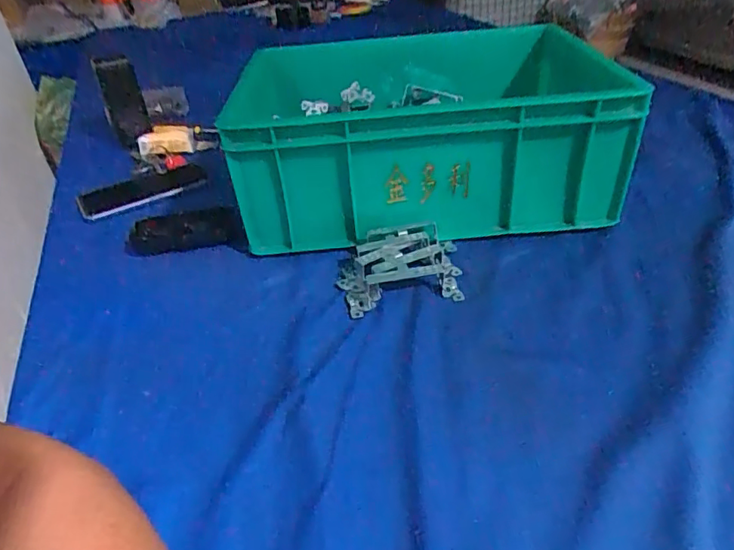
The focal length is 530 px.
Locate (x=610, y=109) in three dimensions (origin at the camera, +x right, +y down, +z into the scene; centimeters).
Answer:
(22.2, -15.1, 48.5)

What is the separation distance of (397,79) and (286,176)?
280mm

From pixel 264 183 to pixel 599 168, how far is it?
330 millimetres

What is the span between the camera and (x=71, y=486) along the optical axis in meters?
0.279

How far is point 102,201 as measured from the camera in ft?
2.185

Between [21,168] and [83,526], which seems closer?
[83,526]

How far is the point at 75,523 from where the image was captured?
26.3cm

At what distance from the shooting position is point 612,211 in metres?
0.561

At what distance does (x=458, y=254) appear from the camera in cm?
54.1

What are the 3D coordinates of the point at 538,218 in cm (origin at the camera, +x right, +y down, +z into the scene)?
(18.0, -5.9, 55.7)

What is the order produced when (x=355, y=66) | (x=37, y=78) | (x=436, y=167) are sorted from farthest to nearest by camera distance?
(x=37, y=78) → (x=355, y=66) → (x=436, y=167)

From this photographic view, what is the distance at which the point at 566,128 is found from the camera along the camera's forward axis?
1.632ft

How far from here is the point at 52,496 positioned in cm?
26.9

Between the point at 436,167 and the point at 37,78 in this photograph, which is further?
the point at 37,78

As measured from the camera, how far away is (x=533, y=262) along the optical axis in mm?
529

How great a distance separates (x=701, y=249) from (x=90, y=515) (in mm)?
534

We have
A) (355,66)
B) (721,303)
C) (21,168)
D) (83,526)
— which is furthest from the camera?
(21,168)

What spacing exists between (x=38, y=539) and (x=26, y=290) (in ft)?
3.221

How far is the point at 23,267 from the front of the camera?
106.8cm

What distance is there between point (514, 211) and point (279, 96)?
48.5 cm

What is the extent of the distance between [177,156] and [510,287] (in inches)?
20.70

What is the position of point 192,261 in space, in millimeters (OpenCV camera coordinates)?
(-192, -15, 588)

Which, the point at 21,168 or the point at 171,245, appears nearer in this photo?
the point at 171,245
